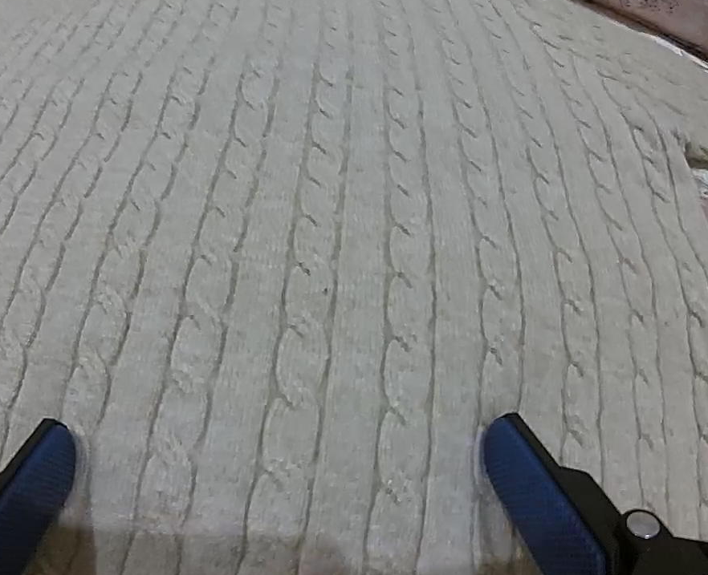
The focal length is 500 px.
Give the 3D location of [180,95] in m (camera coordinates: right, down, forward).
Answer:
(-0.062, -0.072, 0.166)

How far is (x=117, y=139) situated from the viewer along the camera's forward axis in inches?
5.84

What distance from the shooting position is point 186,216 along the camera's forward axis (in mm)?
134

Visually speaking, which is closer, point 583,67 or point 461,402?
point 461,402

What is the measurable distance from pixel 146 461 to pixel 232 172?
0.294 ft

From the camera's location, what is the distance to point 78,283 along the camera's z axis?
0.117 meters

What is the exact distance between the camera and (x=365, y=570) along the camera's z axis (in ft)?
0.297

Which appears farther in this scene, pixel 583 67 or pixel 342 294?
pixel 583 67

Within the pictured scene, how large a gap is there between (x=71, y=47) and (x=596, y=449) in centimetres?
25.3

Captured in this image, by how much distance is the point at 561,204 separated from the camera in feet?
0.514

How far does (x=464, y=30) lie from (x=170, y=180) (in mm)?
161

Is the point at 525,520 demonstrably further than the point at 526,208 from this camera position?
No

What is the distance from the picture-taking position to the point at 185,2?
0.211m

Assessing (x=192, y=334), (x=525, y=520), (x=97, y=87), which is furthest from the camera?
(x=97, y=87)

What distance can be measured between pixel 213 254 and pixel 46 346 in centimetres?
5.0

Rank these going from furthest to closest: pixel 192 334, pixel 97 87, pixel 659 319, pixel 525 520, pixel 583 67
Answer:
pixel 583 67 → pixel 97 87 → pixel 659 319 → pixel 192 334 → pixel 525 520

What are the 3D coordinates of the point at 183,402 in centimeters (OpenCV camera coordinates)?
(-3.8, 2.6, 10.5)

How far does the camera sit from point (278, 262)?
12.9 centimetres

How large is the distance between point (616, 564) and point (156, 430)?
9.5 cm

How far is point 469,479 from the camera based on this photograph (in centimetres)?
10.5

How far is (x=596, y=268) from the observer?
14.3 centimetres

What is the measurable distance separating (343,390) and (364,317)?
2.0cm

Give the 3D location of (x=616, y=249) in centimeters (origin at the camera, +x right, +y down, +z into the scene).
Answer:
(8.8, -1.2, 14.9)
